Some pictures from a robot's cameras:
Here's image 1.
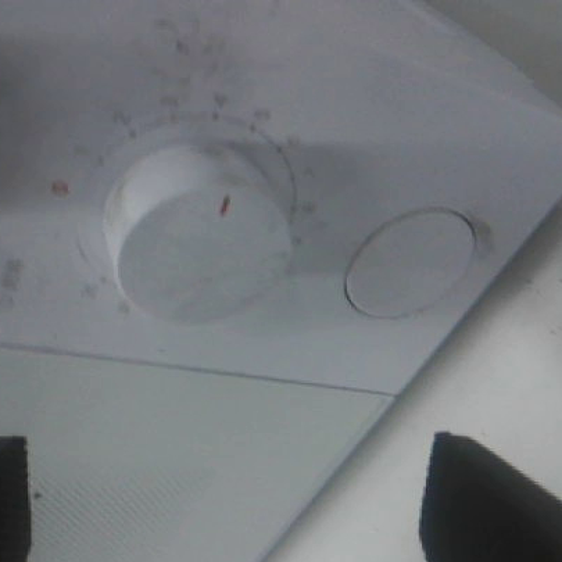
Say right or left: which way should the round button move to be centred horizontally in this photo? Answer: left
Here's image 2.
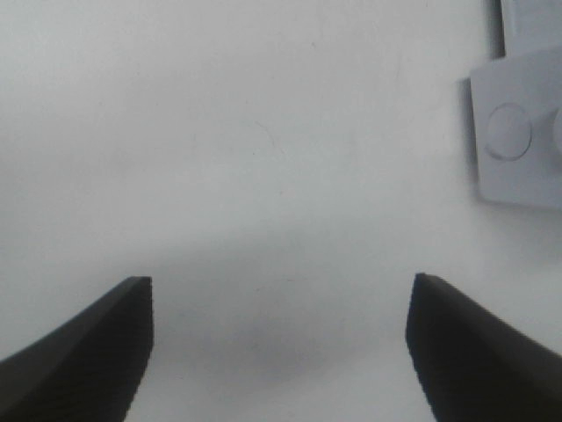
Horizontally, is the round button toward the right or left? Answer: right
